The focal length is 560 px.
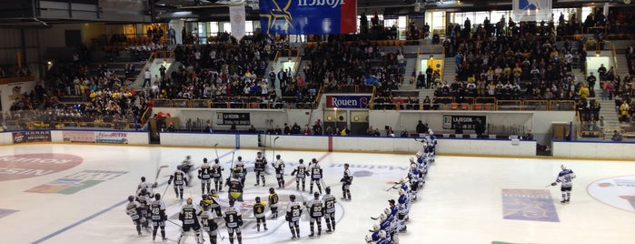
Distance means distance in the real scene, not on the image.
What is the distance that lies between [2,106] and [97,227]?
82.9 feet

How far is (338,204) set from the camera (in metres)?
18.4

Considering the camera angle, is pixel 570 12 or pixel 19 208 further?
pixel 570 12

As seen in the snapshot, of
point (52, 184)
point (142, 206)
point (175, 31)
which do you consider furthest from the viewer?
point (175, 31)

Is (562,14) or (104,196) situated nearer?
(104,196)

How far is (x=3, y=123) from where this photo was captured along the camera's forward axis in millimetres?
31984

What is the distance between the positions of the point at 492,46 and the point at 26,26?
31454 millimetres

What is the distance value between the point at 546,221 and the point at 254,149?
636 inches

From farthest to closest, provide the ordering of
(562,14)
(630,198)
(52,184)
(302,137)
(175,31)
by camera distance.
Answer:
(175,31)
(562,14)
(302,137)
(52,184)
(630,198)

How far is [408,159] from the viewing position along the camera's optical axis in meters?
25.6

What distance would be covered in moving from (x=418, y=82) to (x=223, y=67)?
12.5 metres

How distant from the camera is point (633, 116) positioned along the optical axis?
25812 mm

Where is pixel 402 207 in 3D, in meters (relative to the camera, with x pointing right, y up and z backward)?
(2.24, -2.23, -14.80)

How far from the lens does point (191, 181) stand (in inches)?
862

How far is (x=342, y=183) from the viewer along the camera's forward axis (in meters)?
19.8

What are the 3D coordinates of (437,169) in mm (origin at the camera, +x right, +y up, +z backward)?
(4914, -1955, -23141)

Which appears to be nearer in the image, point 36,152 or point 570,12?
point 36,152

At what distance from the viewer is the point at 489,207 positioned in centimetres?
1762

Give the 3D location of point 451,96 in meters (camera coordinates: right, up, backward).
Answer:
(6.88, 1.33, -29.09)

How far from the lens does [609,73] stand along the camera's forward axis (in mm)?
29297

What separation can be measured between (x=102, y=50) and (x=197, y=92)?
42.0 ft

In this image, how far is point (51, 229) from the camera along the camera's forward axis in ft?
53.8

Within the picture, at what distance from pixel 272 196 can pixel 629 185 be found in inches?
514
